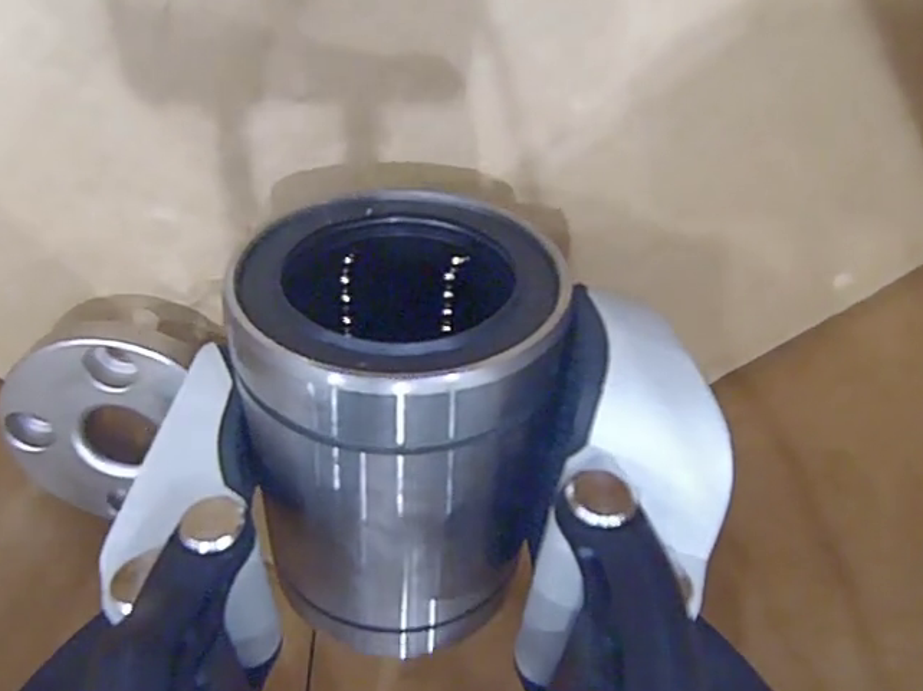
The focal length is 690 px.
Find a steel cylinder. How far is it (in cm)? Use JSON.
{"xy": [394, 424], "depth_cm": 9.0}
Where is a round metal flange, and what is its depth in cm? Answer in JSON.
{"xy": [79, 424], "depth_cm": 15.5}
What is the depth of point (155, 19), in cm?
12.6
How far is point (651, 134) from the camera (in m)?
0.14
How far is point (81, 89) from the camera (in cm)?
13.4
